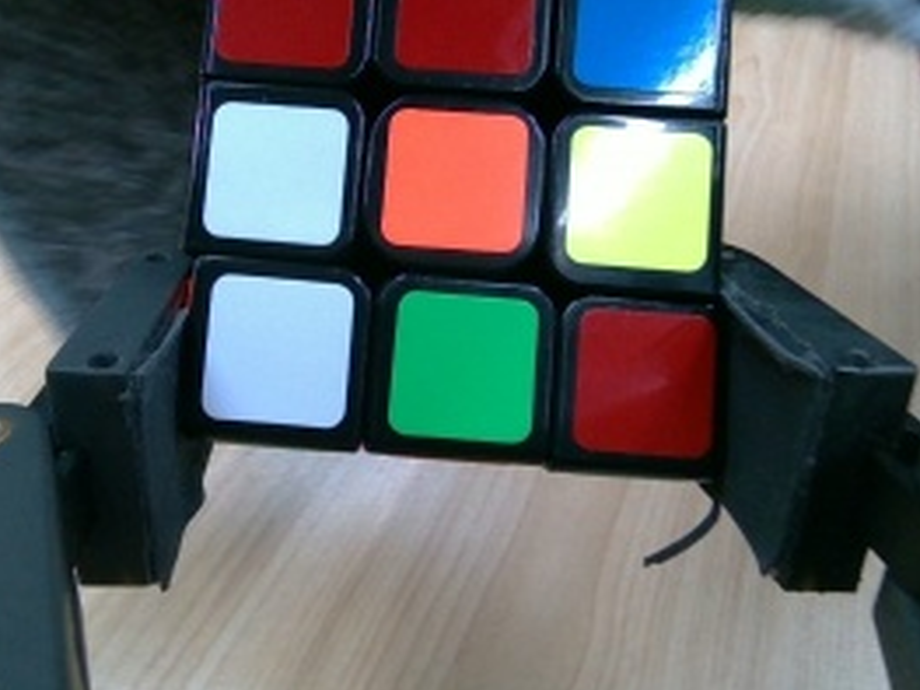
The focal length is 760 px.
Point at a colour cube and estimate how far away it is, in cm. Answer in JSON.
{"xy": [456, 222], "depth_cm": 8.7}
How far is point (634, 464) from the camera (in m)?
0.08
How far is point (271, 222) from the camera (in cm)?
8.8
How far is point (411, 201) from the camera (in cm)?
8.7
